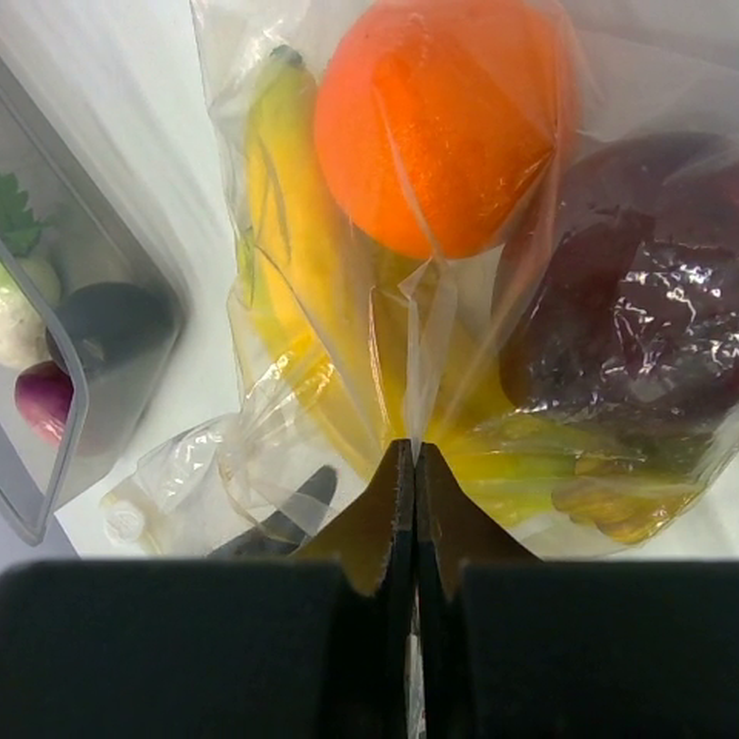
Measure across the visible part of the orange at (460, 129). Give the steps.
Actual size: about 7.4 cm
Opposite edges: (314, 129), (575, 129)
Size in pixels = 575 - 314 = 261 px
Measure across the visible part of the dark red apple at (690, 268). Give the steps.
Actual size: about 8.7 cm
Opposite edges: (633, 427), (735, 143)
Size in pixels = sqrt((735 - 633)^2 + (427 - 143)^2) = 302 px
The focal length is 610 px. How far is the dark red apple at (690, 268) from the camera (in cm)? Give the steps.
Depth = focal length * actual size / size in pixels = 610 * 8.7 / 302 = 17.6 cm
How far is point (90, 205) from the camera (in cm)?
37.6
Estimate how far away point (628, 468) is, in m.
0.176
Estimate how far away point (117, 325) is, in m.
0.328
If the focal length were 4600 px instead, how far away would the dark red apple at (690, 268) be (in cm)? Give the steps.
Depth = focal length * actual size / size in pixels = 4600 * 8.7 / 302 = 132.5 cm
